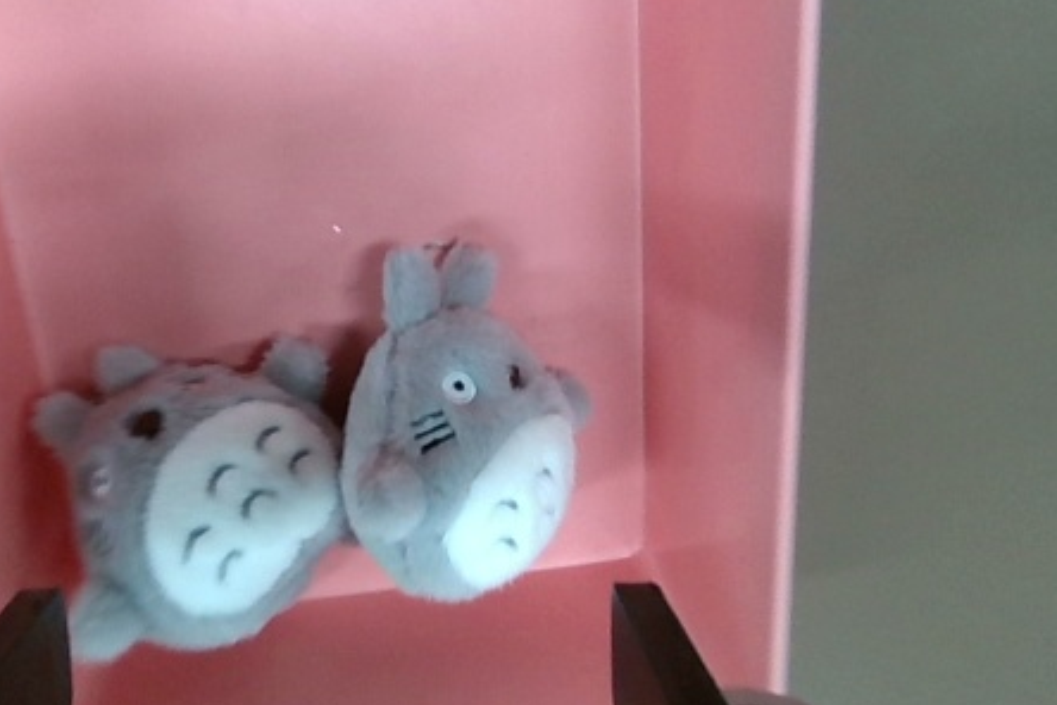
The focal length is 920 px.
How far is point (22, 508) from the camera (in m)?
0.316
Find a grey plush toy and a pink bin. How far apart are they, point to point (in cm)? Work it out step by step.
Grey plush toy: pixel (201, 465), depth ≈ 28.5 cm
Pink bin: pixel (148, 5), depth ≈ 29.1 cm
Difference across the image ≈ 14.5 cm
Depth difference = 29.1 − 28.5 = 0.6 cm
Distance = √(difference across the image² + depth difference²) = √(14.5² + 0.6²) = 14.5 cm
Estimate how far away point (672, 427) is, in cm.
32.2
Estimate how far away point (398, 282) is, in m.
0.302
